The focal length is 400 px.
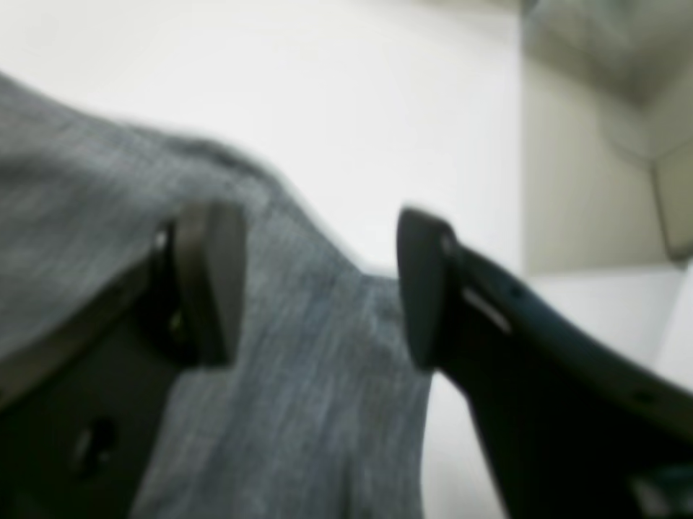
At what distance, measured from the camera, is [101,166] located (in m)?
0.20

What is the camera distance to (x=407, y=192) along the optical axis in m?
0.30

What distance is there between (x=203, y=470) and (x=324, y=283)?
11.6cm

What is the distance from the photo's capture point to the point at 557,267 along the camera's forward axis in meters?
0.33

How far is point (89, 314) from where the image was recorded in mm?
70

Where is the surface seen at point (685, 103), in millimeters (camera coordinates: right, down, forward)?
(348, -161, 428)

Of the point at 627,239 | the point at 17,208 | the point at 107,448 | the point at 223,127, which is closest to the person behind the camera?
the point at 107,448

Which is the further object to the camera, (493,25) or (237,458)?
(493,25)

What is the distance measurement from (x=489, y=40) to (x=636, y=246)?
25.0 cm

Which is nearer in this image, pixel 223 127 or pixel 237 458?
pixel 237 458

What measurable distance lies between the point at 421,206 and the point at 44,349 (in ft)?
0.88

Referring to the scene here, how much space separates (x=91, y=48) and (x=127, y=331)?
264 mm

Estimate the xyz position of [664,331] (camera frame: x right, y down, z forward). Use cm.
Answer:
(26.6, 6.1, 34.8)

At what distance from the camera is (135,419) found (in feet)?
0.24

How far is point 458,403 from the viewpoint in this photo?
25.2 cm

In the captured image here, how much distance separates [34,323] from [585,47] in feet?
2.00

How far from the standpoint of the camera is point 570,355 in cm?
6.3

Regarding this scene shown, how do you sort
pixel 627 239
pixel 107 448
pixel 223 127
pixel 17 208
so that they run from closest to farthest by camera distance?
pixel 107 448 → pixel 17 208 → pixel 223 127 → pixel 627 239

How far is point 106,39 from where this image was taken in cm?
25.3

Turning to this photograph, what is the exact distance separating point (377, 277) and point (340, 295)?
2.9 cm

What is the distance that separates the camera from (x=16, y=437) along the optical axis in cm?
4.9

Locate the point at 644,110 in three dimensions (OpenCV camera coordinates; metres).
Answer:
(0.339, -0.170, 0.472)

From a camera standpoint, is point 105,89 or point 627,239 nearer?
point 105,89
